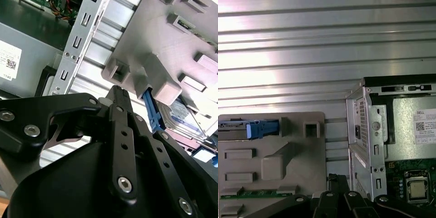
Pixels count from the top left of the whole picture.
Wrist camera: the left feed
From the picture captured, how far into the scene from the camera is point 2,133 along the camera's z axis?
0.221 ft

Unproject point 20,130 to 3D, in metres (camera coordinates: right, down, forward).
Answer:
(-0.036, 0.008, 0.071)

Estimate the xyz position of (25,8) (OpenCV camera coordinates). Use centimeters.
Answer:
(-12.8, -15.4, 26.9)

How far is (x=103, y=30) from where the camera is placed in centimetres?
32.6

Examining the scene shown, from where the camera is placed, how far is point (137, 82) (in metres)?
0.374

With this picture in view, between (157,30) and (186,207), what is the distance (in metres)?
0.314

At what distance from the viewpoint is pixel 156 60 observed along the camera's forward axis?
1.023 ft

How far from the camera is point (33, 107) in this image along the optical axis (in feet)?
0.282

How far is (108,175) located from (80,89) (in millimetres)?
338

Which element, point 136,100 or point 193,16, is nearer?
point 193,16

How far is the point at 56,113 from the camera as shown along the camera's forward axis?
3.56 inches

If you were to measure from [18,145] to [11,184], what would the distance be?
0.014 metres

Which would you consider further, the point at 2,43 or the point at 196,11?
the point at 196,11

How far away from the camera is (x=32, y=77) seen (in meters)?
0.206

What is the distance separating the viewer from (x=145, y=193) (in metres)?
0.073

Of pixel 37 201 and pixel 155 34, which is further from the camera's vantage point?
pixel 155 34

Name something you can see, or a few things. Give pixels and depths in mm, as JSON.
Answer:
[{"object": "disk", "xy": [183, 119], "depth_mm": 294}]

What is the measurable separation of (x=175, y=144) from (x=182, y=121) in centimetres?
18.5
